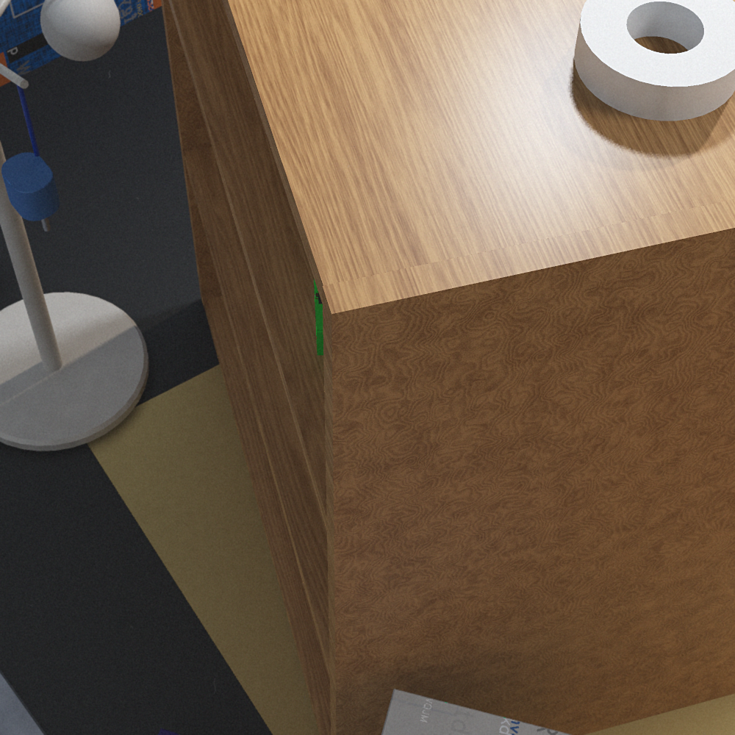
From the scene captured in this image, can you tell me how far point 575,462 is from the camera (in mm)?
660

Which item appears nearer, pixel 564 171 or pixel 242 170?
pixel 564 171

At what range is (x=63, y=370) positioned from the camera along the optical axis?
1155 mm

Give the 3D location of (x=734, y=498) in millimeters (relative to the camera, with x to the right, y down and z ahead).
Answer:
(194, 69, 743)

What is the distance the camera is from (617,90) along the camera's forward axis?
57.0cm

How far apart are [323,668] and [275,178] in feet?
1.27

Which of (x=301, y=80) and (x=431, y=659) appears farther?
(x=431, y=659)

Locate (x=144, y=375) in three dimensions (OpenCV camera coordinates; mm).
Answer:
(-184, 6, 1156)

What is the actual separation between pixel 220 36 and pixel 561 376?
1.249 feet

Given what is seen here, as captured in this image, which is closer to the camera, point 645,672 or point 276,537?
point 645,672

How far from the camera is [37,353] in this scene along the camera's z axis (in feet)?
3.82

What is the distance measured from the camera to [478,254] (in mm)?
531

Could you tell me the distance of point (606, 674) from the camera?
2.979 ft

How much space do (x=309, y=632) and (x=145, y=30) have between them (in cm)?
68.6

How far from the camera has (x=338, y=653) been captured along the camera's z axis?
2.503 feet

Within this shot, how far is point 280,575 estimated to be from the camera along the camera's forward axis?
105.1 centimetres

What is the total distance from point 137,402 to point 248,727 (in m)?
0.29

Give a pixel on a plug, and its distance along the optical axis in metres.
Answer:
[31,187], 0.844 metres
